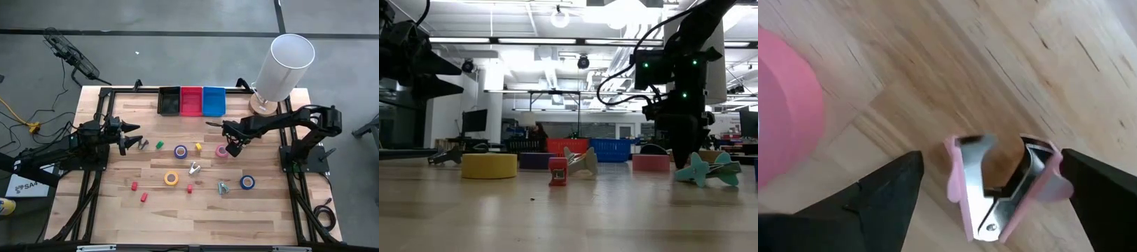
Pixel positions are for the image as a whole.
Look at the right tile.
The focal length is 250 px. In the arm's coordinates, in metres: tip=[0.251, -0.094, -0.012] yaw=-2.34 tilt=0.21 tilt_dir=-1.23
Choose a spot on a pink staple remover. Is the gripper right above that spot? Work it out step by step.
Pink staple remover: pixel (1001, 190)
Where the gripper would land: (992, 152)
Offset right in the image ≈ 0.002 m
Offset up in the image ≈ -0.013 m
Image right, in the arm's axes = (cos(yaw), sin(yaw)) = (cos(-2.34), sin(-2.34)) = (-0.696, -0.718)
Image up, in the arm's axes = (-sin(yaw), cos(yaw)) = (0.718, -0.696)
Move = offset right * image right + offset up * image up = 0.002 * (-0.696, -0.718) + (-0.013) * (0.718, -0.696) = (-0.011, 0.008) m
New position = tip + move = (0.251, -0.094) + (-0.011, 0.008) = (0.240, -0.086) m
Length of the move = sqrt((-0.011)^2 + 0.008^2) = 0.014 m
Lined up (within 0.02 m)? 0.014 < 0.02, so yes
